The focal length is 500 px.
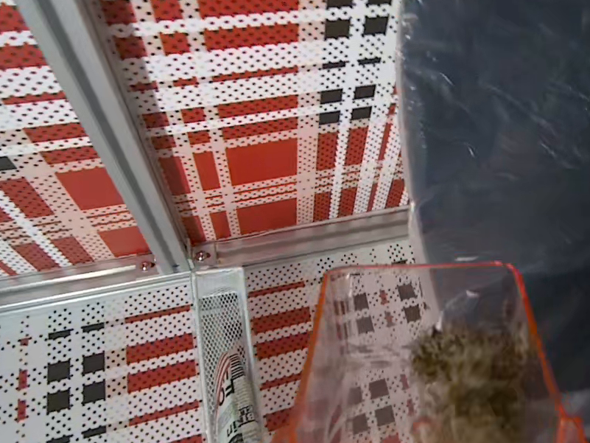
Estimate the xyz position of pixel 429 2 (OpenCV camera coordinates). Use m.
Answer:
(0.054, -0.082, 0.189)

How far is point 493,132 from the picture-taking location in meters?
0.20

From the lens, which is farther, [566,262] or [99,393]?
[99,393]

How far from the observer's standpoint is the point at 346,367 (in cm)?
11.4

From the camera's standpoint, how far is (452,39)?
19.4 centimetres

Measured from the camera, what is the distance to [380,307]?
12.1 centimetres

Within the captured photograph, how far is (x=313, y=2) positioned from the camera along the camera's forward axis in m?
0.40

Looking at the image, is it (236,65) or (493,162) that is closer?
(493,162)

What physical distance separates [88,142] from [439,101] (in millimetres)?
363

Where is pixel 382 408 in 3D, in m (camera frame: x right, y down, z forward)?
(0.020, 0.037, 0.105)

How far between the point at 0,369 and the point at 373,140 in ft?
1.57

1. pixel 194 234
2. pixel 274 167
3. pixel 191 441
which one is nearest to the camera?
pixel 274 167

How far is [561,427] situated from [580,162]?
144 millimetres

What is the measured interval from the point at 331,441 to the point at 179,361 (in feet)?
1.90

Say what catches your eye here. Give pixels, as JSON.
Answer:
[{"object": "clear pink tray", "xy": [362, 379]}]

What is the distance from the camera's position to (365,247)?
2.298 ft

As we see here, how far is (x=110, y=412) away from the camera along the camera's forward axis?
0.64 m

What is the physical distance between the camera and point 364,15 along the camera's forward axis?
413 mm
